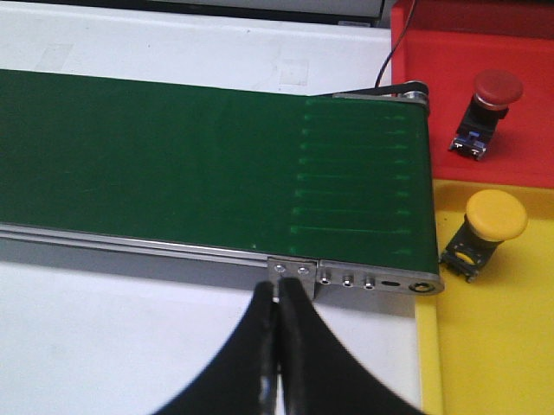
will need to grip the yellow button near (497, 216), how wide is it
Use centimeters. Number only.
3.8

